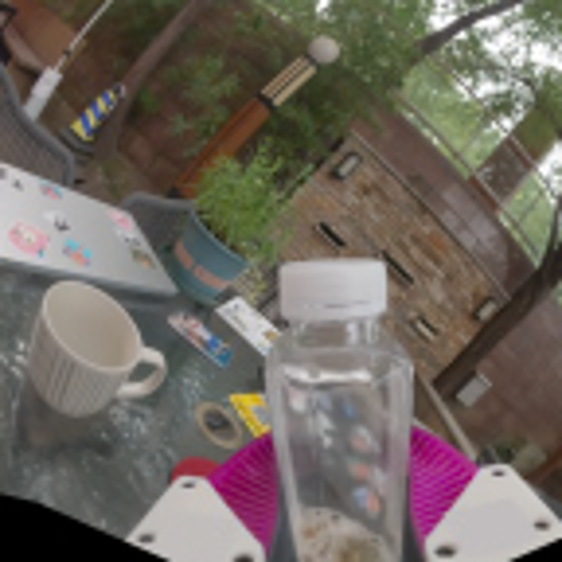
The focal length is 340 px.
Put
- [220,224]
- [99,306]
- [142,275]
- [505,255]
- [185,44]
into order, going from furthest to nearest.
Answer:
[505,255]
[185,44]
[220,224]
[142,275]
[99,306]

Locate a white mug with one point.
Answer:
(87,353)

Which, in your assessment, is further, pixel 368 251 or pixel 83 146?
pixel 368 251

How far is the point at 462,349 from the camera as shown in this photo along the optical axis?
138.03 inches

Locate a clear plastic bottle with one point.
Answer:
(333, 403)

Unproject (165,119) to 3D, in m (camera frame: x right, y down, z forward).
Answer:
(-1.280, -1.684, 3.166)

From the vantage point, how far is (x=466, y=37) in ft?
8.881

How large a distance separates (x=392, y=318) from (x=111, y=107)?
11.693ft

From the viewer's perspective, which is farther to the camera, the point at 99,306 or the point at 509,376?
the point at 509,376

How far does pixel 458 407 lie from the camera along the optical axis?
3.758 meters

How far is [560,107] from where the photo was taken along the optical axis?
2.547 m

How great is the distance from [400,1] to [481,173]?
6.998 ft

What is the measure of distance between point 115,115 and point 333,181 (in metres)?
2.338

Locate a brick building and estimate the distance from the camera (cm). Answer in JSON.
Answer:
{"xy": [431, 228], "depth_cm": 325.0}

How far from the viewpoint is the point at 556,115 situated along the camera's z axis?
2.609 metres

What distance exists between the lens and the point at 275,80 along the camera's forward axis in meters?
2.292

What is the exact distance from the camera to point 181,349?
43.7 cm

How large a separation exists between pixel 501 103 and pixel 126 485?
14.201 feet

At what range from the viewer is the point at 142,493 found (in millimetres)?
215

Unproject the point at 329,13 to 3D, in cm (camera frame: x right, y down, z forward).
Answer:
(32.3, -257.5, 249.2)
